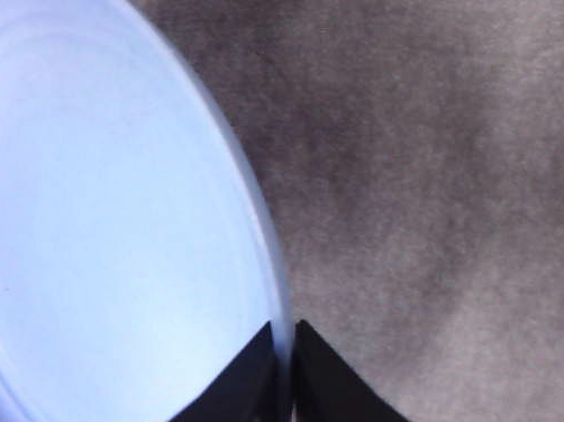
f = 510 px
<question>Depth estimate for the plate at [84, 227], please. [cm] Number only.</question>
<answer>17.2</answer>
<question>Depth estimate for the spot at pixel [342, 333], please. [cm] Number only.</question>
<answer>19.5</answer>
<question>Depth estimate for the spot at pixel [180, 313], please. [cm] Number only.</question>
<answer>15.5</answer>
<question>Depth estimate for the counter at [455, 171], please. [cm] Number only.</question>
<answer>17.8</answer>
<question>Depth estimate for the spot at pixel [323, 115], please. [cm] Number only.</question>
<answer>20.0</answer>
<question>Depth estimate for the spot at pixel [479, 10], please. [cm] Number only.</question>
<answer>17.5</answer>
